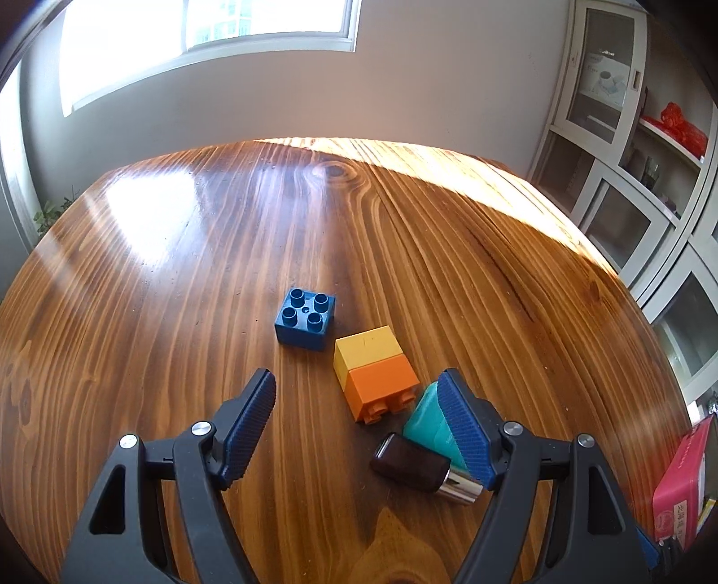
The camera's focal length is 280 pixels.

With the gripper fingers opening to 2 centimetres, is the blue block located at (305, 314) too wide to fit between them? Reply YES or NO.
YES
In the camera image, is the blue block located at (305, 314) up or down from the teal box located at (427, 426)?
up
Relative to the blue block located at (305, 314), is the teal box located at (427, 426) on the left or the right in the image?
right
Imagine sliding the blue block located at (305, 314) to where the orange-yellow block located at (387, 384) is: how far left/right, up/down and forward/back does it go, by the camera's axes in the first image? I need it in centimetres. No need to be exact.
5 right; 3 down; 4 back
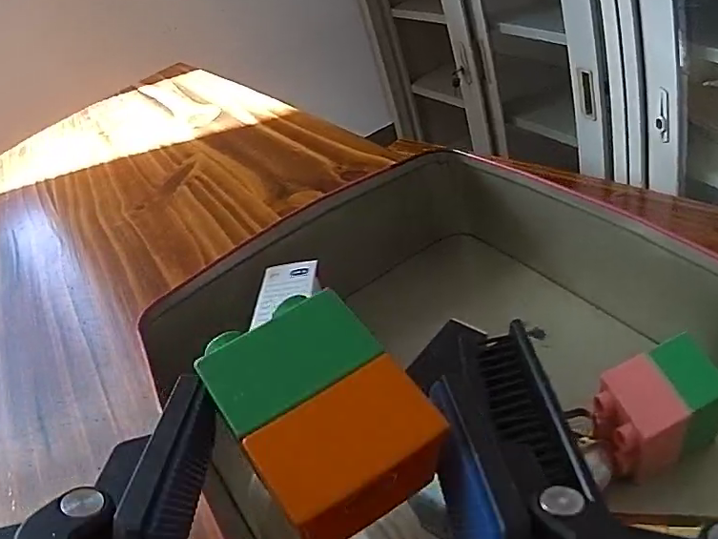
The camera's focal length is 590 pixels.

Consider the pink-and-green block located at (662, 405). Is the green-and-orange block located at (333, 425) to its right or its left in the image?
left
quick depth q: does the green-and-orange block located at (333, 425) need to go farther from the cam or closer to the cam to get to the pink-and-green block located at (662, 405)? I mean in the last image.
farther
